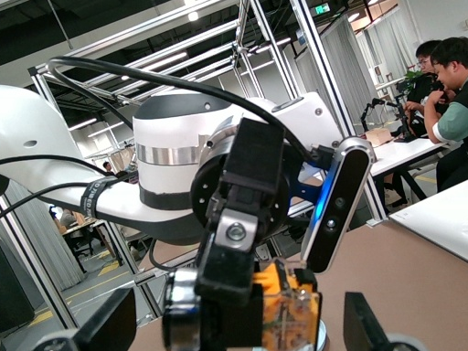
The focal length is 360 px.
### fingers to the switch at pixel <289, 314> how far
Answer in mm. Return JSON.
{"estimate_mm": 45}

